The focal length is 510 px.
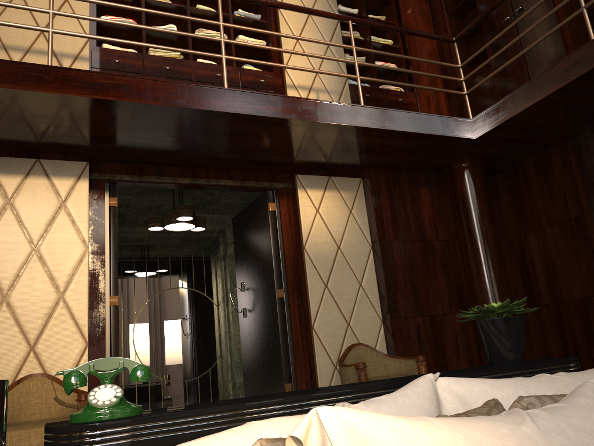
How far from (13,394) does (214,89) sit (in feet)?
6.59

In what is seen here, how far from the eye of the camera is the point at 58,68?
272cm

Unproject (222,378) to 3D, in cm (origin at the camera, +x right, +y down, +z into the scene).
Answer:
(-76, 159, 524)

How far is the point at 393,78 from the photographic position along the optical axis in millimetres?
5076

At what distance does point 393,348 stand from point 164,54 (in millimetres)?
2850

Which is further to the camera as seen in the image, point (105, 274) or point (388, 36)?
point (388, 36)

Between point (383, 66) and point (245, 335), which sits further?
point (245, 335)

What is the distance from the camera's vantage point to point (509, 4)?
435 centimetres

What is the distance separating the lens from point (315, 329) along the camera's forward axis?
3.70 m

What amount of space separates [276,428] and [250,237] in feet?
11.2

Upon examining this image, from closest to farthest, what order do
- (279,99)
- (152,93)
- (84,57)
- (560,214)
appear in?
1. (152,93)
2. (279,99)
3. (84,57)
4. (560,214)

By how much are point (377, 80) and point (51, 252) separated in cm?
245

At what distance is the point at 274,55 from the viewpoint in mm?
4387

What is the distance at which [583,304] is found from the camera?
12.8 feet

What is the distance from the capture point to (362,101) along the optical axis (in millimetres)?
3552

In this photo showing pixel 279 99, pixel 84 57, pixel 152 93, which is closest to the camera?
pixel 152 93

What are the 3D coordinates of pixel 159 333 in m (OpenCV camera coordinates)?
(-1.36, 1.10, 5.11)

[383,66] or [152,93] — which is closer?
[152,93]

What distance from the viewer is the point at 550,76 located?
3.26 metres

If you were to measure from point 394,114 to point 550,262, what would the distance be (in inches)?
72.2

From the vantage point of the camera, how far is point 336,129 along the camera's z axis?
3440 millimetres

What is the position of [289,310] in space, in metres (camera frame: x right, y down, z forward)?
(-0.05, 0.65, 3.82)

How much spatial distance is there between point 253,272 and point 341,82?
1792 millimetres
